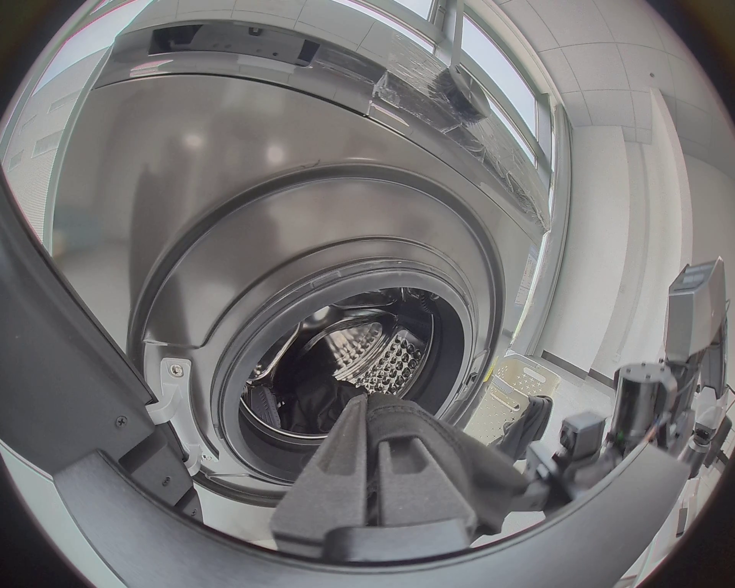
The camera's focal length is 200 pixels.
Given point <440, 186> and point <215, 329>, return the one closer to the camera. point <215, 329>
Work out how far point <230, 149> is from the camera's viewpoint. 82 mm
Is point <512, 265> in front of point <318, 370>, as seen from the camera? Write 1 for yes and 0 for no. 1
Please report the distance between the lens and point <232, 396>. 127 mm
